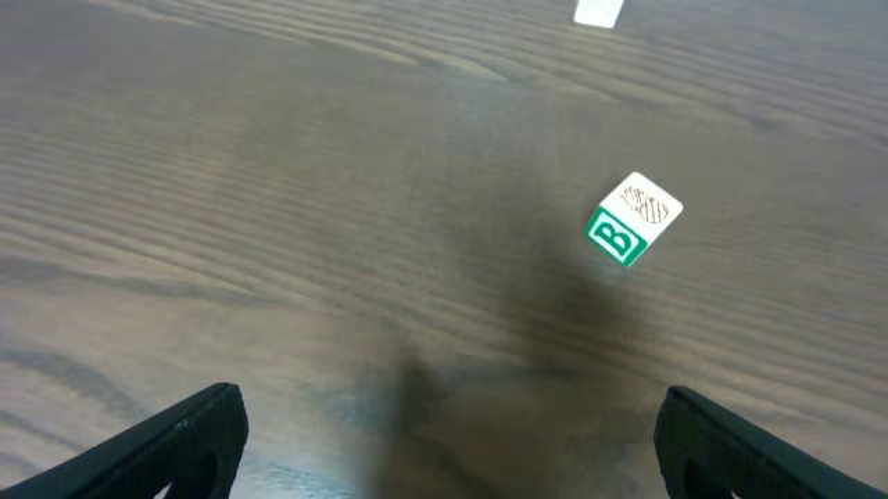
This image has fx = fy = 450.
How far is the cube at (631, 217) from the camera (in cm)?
22.2
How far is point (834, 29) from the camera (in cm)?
33.5
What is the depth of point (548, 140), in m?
0.276
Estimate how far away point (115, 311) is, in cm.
21.7
